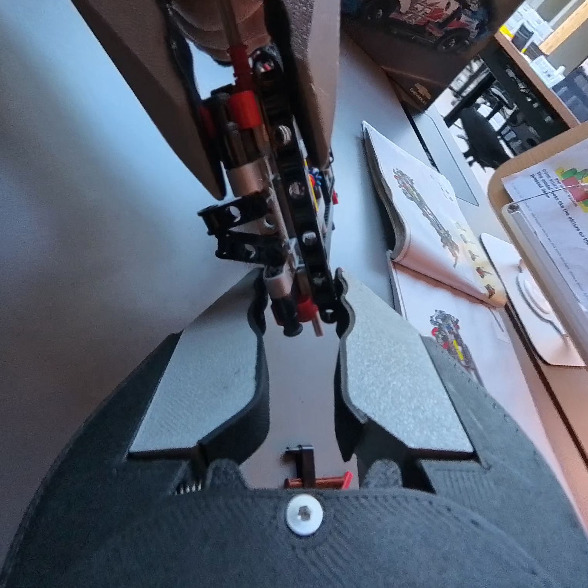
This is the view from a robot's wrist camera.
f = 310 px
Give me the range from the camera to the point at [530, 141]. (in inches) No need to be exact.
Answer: 77
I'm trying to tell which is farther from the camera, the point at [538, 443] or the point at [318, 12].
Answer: point at [538, 443]
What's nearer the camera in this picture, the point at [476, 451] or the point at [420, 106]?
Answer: point at [476, 451]
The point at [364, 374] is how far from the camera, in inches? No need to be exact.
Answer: 3
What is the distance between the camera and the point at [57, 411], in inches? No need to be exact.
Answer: 5
